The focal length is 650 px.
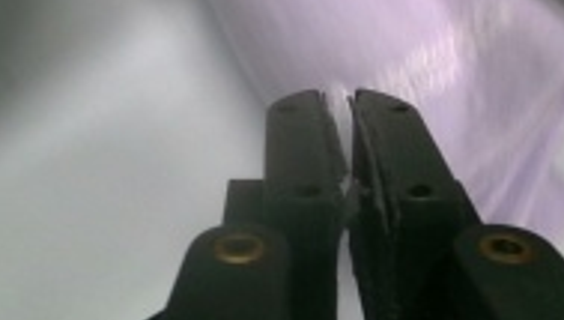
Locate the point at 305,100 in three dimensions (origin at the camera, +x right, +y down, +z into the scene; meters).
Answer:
(0.003, -0.009, 0.093)

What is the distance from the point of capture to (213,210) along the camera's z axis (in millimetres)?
135

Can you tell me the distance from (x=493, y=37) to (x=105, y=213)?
80mm

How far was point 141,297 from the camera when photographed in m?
0.13

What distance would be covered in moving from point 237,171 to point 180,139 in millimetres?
14

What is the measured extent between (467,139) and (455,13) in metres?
0.02

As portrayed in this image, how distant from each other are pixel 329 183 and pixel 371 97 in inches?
0.98

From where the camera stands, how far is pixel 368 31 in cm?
10.2

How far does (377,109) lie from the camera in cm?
9.2

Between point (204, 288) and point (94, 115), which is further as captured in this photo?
point (94, 115)

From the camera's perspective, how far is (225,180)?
0.14m

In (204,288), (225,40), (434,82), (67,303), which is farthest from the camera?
(225,40)

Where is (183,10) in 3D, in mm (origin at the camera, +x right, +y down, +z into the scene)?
(-23, -34, 146)

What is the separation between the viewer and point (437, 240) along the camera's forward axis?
2.85 inches

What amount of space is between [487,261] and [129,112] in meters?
0.09

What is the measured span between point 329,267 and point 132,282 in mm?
65

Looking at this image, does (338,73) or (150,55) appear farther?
(150,55)

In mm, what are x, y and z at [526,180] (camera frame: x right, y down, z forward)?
(38, 3, 102)

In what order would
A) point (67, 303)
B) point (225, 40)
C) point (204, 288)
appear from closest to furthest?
point (204, 288)
point (67, 303)
point (225, 40)

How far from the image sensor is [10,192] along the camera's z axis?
0.417 feet

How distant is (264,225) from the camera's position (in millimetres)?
71

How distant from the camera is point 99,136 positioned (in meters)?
0.13

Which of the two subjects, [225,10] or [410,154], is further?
[225,10]
